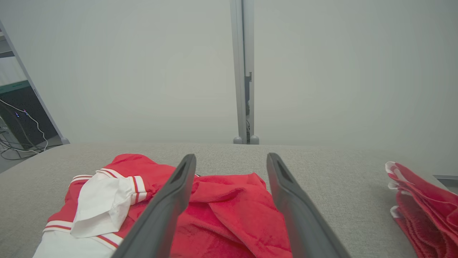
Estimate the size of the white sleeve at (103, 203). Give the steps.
Real size ≈ 8.6 cm
Opposite edges: (97, 235), (110, 177)
Size in the image = √((110 - 97)² + (235 - 177)²) = 59 px
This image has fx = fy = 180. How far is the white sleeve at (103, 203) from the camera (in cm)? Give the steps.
Distance = focal length · real size / size in the image = 180 · 8.6 / 59 = 26.2 cm
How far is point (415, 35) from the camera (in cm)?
49.9
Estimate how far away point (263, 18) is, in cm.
55.8
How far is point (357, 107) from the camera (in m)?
0.638
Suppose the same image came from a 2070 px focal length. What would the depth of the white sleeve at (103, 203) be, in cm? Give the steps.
Distance = focal length · real size / size in the image = 2070 · 8.6 / 59 = 301.7 cm
